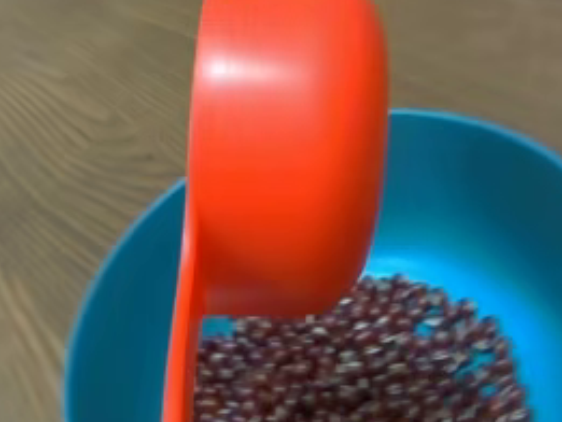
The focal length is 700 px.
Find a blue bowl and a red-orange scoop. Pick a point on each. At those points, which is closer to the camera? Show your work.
Blue bowl: pixel (500, 229), depth ≈ 23.8 cm
Red-orange scoop: pixel (291, 67), depth ≈ 9.9 cm
Comparison: 9.9 < 23.8
Answer: red-orange scoop
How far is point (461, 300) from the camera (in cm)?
25.5
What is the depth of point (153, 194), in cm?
43.0
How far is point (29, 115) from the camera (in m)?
0.549
